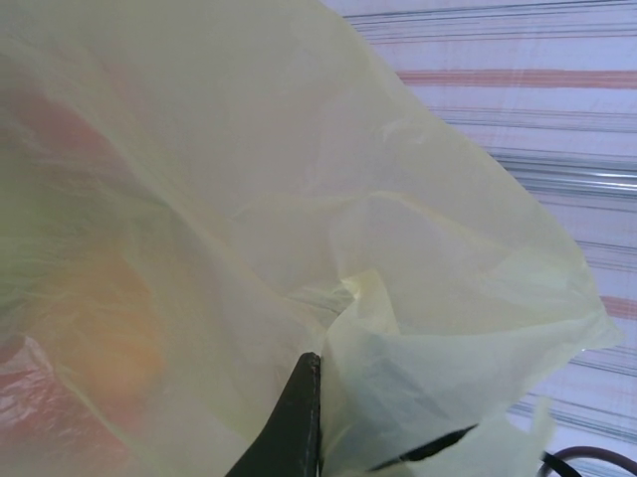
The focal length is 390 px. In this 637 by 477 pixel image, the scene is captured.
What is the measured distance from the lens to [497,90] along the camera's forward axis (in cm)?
60.8

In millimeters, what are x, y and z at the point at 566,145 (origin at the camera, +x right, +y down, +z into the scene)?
(469, -168, 714)

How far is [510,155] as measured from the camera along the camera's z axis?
2.611ft

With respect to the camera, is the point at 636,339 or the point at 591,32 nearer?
the point at 591,32

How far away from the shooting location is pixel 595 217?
771 mm

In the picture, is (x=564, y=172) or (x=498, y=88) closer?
(x=498, y=88)

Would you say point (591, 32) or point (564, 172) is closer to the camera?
point (591, 32)

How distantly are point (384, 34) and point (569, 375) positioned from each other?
2.300 ft

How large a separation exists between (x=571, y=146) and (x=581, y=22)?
12.57 inches

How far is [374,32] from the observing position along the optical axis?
21.13 inches

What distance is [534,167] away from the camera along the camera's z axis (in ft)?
2.630

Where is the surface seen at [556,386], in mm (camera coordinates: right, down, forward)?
(466, 289, 737)

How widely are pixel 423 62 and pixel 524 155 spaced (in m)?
0.348

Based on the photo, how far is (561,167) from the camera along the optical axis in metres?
0.779

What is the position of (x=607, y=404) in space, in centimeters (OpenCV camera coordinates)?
(54.1, 31.2, 70.8)

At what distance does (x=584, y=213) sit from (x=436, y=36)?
51.3cm

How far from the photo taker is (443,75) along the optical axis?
1.959 feet

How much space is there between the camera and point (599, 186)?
0.765 metres

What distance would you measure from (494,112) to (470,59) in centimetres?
15.1

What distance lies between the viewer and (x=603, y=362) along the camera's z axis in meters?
0.721

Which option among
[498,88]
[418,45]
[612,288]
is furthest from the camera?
[612,288]

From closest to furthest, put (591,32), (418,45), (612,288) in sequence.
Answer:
1. (591,32)
2. (418,45)
3. (612,288)
